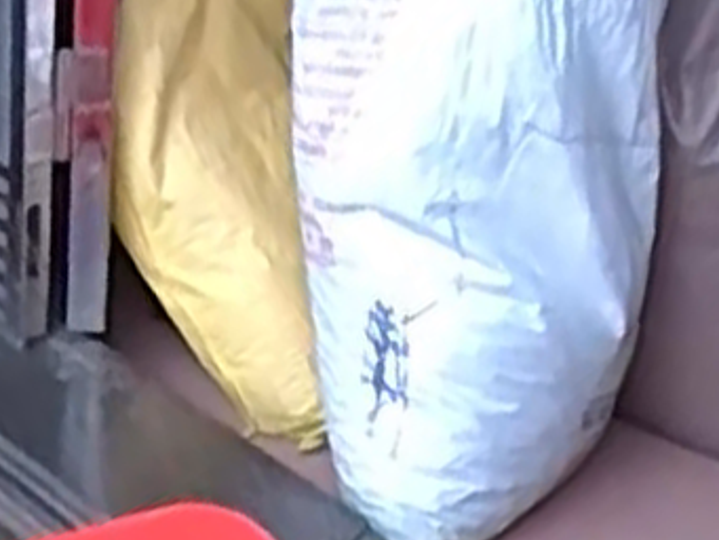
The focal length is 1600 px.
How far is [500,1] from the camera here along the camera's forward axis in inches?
55.60

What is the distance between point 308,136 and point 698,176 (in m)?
0.387

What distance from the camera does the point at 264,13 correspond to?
1.743 m

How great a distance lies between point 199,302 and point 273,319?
0.087 m

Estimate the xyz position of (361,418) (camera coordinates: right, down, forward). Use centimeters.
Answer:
(0.2, 14.4, 155.2)

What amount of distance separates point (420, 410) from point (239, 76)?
0.459m

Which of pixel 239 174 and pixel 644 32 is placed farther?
pixel 239 174

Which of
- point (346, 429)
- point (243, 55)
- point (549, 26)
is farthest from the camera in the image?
point (243, 55)

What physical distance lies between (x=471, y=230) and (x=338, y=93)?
0.209m

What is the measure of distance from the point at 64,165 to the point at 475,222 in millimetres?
440

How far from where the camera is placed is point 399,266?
5.000ft

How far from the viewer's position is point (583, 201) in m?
1.463

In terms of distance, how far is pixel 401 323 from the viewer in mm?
1503

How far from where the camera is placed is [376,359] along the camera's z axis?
1.532 m

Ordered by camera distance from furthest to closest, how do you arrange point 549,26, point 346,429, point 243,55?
point 243,55
point 346,429
point 549,26

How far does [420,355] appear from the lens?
4.924ft

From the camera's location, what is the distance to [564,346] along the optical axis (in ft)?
5.006

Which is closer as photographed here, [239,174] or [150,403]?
[150,403]

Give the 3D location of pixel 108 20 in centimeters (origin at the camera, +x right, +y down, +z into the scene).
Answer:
(-25.8, -25.7, 164.5)

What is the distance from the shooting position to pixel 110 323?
5.803 ft

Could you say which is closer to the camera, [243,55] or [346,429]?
[346,429]

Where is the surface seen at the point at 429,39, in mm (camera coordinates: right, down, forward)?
(64, -212, 1480)

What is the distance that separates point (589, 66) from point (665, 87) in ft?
0.571
